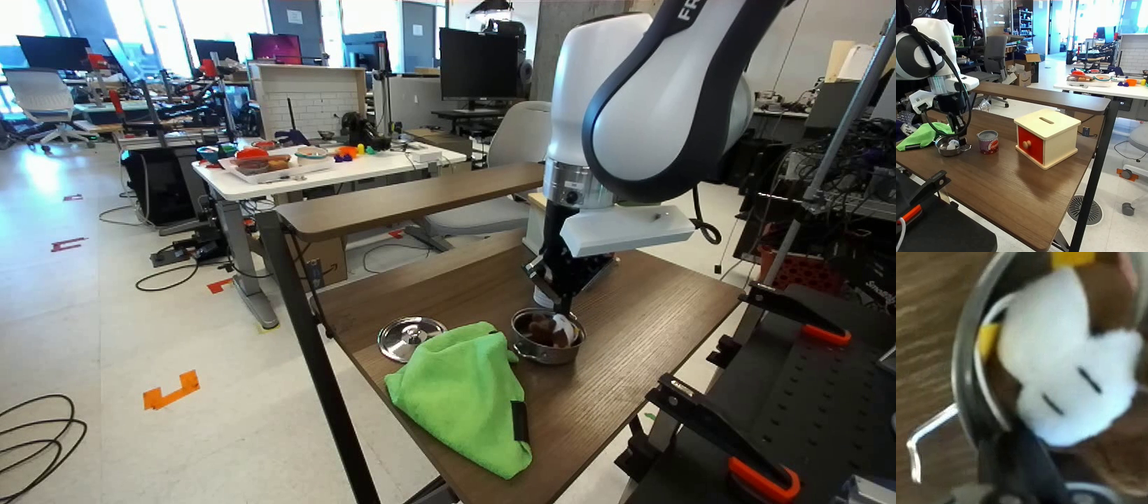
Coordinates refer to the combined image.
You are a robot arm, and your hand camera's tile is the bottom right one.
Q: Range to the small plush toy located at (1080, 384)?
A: 15.7 centimeters
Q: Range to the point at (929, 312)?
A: 18.6 centimeters
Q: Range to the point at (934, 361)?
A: 19.2 centimeters
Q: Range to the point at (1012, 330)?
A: 16.2 centimeters
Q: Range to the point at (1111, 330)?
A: 16.0 centimeters
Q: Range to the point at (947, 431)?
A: 20.0 centimeters
